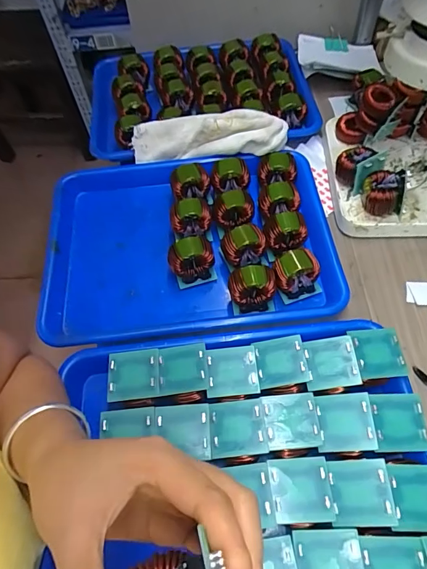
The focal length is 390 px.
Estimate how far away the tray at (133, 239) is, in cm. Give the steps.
Endpoints: (39, 301), (344, 272)
Real size: about 36.1 cm
Size in pixels = sqrt((344 - 39)^2 + (301 - 272)^2) = 306 px
Distance = focal length * real size / size in pixels = 390 * 36.1 / 306 = 46.0 cm
